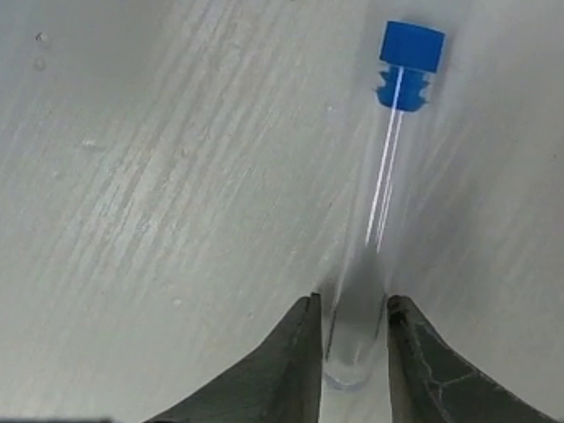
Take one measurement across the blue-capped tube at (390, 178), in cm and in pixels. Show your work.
Physical span ~ 8.6 cm
Edge pixels: (350, 388), (419, 27)
Apparent span = sqrt((419 - 350)**2 + (388 - 27)**2) = 368 px
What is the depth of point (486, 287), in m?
0.151
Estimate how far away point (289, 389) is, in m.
0.092
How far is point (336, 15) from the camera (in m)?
0.138
